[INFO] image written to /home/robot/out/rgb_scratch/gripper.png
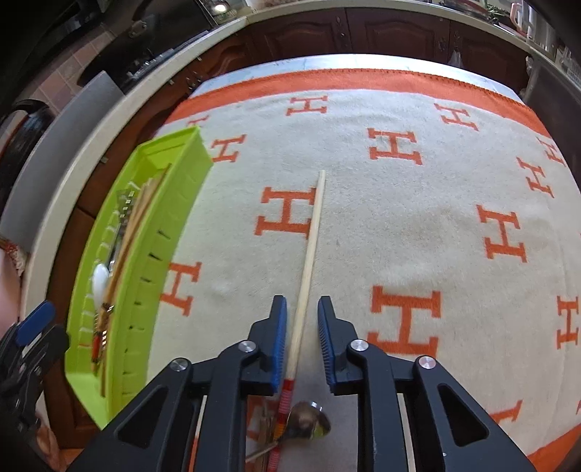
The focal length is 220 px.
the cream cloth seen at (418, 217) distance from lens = 14.2 cm
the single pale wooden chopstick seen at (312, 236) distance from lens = 15.5 cm
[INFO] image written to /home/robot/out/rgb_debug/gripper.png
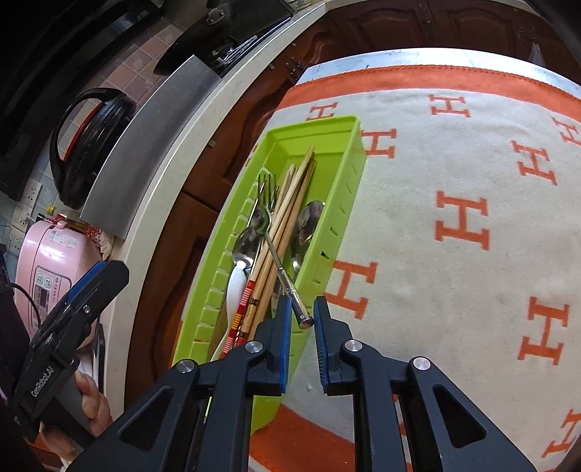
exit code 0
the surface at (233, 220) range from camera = 22.5 cm
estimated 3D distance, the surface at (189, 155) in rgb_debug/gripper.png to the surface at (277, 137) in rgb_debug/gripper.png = 14.3 cm
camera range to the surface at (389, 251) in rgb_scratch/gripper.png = 13.8 cm
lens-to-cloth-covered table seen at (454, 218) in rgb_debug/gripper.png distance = 14.3 cm
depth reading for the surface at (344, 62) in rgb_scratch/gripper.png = 26.8 cm
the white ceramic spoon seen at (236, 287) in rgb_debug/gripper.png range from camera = 19.7 cm
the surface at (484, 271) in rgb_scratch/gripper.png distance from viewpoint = 11.5 cm
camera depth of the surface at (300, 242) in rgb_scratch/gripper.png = 15.5 cm
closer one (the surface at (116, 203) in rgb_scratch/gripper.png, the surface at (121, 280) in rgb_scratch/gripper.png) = the surface at (121, 280) in rgb_scratch/gripper.png
